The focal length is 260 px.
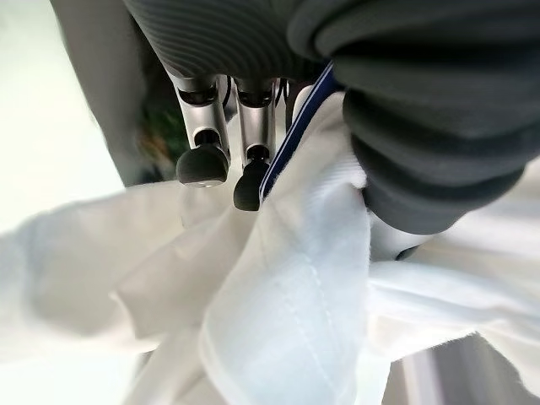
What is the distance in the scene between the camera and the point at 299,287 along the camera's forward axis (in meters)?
0.074

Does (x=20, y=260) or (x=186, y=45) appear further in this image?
(x=20, y=260)

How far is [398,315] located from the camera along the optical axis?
0.096m

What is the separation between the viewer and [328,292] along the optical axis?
0.077 meters

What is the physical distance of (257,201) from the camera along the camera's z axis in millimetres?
131

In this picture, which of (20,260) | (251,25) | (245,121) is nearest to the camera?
(251,25)

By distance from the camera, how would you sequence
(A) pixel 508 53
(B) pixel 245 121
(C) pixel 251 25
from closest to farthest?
1. (A) pixel 508 53
2. (C) pixel 251 25
3. (B) pixel 245 121

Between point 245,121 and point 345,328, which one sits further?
point 245,121

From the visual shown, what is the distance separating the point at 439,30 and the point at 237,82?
0.315ft

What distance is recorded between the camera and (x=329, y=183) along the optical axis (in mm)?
74

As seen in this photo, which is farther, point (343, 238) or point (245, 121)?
point (245, 121)

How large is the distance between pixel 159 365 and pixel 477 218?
0.499ft

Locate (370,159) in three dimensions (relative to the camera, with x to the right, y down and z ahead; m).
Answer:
(0.023, -0.014, 0.063)

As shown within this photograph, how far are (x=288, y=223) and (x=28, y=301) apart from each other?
0.215m

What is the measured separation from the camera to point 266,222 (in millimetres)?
81

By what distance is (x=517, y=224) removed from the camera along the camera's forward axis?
0.087 meters

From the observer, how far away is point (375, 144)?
0.190ft

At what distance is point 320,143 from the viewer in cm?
7.7

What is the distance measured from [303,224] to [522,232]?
0.248 feet

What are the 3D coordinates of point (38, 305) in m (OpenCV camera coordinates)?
(-0.166, 0.062, 0.184)

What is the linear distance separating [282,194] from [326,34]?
0.138 feet

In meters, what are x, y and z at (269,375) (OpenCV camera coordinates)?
(-0.002, 0.043, 0.071)

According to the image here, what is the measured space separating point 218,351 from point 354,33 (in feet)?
0.256
